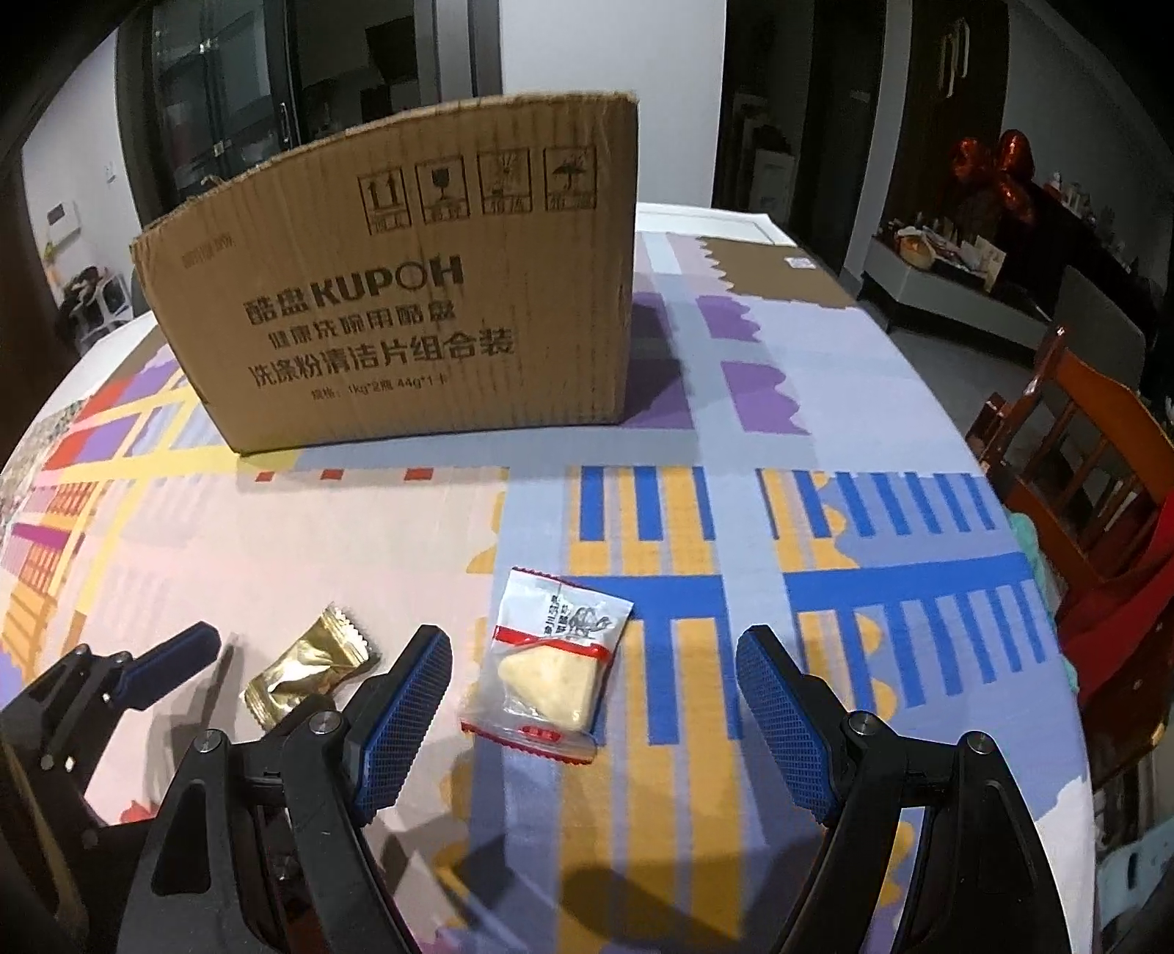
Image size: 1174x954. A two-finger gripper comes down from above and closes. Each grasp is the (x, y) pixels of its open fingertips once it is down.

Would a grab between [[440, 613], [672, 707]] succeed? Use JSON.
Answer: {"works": true}

